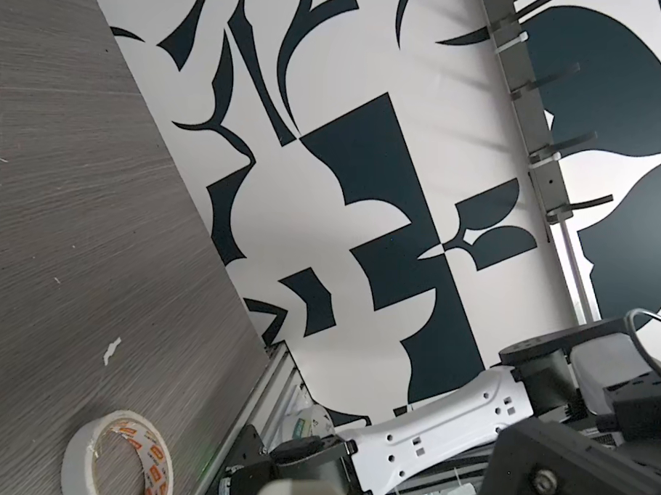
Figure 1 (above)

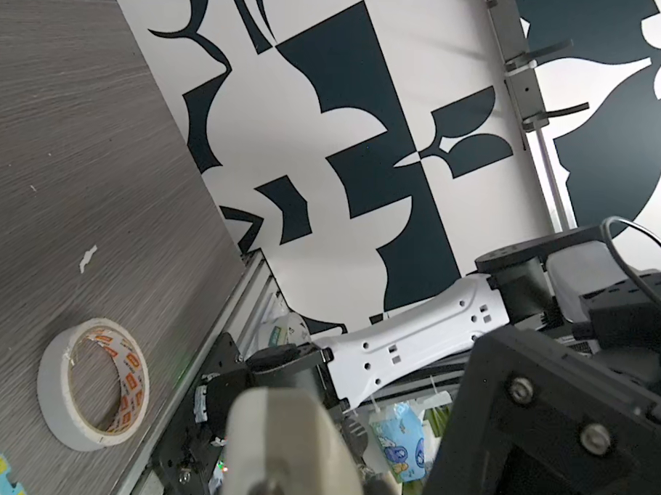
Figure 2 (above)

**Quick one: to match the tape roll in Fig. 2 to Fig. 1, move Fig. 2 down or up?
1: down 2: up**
1: down

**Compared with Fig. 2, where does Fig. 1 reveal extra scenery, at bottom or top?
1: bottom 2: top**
2: top

